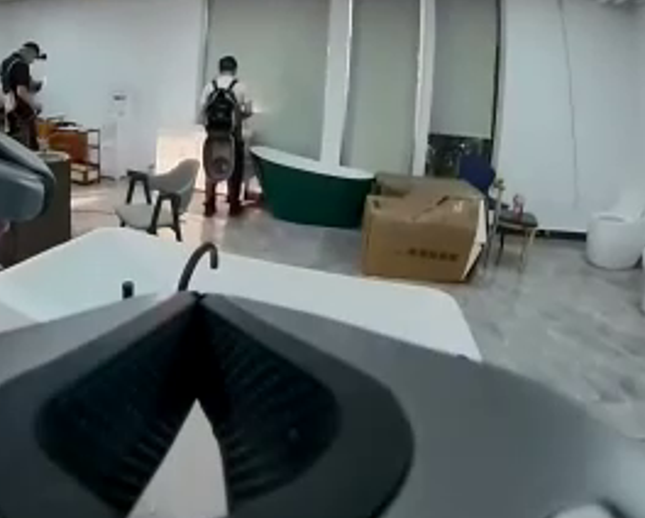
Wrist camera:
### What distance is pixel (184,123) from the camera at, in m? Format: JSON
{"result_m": 4.213}

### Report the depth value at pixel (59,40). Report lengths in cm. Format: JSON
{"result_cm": 387.1}

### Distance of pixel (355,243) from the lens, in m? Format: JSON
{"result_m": 3.596}

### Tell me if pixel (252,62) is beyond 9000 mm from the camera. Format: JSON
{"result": false}

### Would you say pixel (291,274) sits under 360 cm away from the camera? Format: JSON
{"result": true}

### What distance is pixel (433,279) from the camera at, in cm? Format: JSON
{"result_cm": 294.5}

